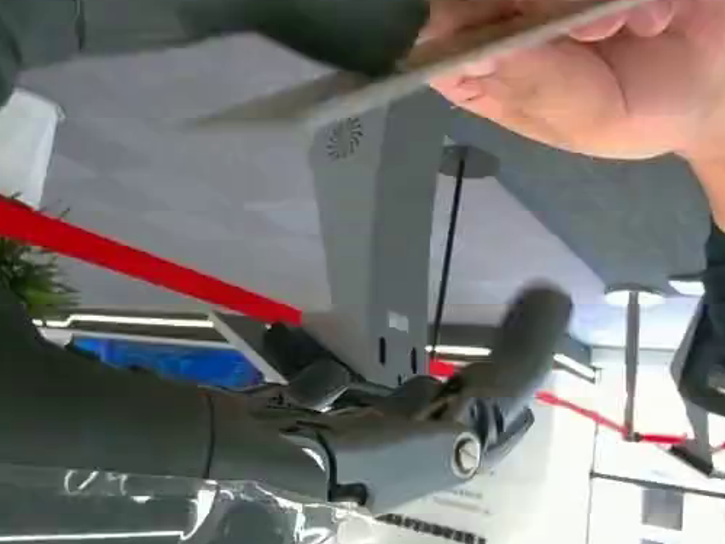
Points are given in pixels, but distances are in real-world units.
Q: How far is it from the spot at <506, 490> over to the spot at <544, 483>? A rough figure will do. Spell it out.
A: thirty-four centimetres
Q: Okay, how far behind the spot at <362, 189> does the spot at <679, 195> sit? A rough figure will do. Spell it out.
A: one hundred twenty-five centimetres
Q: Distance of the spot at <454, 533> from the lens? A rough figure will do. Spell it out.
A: five hundred fifty-one centimetres
